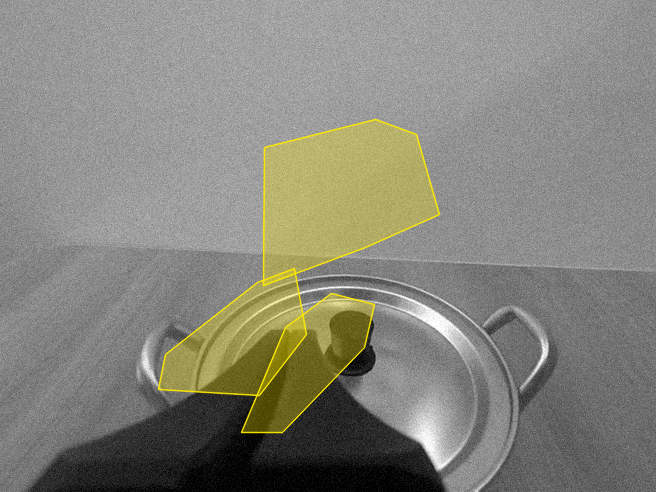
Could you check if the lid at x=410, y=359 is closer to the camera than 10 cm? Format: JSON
{"estimate": false}
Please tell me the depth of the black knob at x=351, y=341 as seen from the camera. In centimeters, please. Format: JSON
{"estimate_cm": 19.9}
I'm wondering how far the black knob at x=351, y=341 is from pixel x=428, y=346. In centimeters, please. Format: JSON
{"estimate_cm": 5.9}
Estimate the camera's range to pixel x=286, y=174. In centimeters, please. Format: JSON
{"estimate_cm": 40.3}
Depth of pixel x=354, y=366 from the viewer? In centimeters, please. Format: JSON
{"estimate_cm": 20.7}
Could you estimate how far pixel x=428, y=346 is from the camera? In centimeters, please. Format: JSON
{"estimate_cm": 23.2}
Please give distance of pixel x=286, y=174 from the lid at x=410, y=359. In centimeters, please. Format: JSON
{"estimate_cm": 24.3}
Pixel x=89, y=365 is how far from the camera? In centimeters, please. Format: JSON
{"estimate_cm": 29.9}
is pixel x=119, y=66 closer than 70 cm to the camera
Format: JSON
{"estimate": true}
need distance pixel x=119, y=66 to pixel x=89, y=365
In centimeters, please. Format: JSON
{"estimate_cm": 25.7}
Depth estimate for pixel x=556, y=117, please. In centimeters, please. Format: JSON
{"estimate_cm": 36.5}
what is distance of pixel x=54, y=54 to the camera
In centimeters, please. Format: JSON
{"estimate_cm": 34.9}
